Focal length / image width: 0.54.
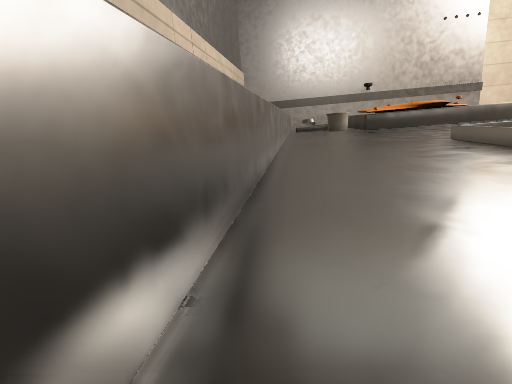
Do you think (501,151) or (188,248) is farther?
(501,151)

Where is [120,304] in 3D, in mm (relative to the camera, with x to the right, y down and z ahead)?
(-42, 35, 87)

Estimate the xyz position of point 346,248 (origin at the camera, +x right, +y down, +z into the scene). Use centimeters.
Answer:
(5.5, 3.5, 17.2)

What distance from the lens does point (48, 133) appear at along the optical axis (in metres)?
0.065

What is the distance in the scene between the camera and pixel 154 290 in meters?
0.107

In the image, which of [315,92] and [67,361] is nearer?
[67,361]

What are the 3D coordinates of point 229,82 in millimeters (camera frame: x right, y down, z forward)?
(-23, -94, 242)

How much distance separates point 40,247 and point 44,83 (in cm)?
3.7

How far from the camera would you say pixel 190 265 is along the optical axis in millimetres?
142

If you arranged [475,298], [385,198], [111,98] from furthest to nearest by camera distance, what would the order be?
[385,198] → [475,298] → [111,98]

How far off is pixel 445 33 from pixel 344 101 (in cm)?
135.1

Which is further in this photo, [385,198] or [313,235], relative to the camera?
[385,198]

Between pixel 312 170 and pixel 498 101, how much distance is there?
541.7 centimetres

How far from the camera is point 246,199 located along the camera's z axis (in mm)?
293

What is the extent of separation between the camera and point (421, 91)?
3.522 m

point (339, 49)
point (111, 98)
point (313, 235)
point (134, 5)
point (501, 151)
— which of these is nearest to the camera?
point (111, 98)

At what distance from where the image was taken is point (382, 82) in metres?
3.586

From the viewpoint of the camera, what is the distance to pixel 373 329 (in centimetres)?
10.6

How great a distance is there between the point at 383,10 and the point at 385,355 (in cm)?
425.9

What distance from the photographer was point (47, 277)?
6.3 centimetres

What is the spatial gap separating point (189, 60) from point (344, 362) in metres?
0.155

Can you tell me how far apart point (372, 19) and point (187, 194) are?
4167 mm

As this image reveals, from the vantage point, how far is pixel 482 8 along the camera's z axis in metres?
3.252
